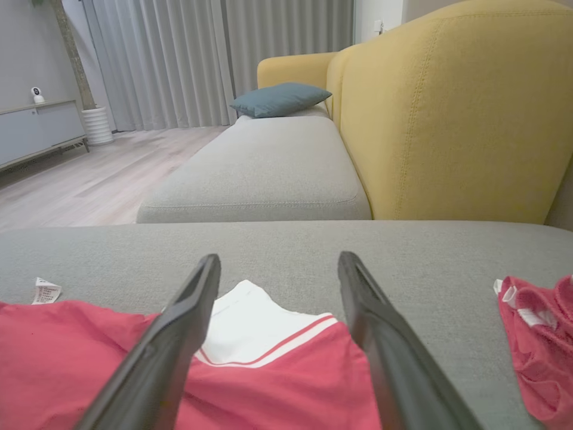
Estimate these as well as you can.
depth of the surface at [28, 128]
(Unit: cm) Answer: 227.1
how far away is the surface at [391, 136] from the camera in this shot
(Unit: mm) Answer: 580
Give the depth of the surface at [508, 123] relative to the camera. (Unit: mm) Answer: 495
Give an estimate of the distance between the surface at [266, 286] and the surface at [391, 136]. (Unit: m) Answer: 0.411
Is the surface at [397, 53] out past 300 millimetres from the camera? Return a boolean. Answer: True
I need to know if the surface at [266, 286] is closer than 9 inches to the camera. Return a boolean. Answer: False
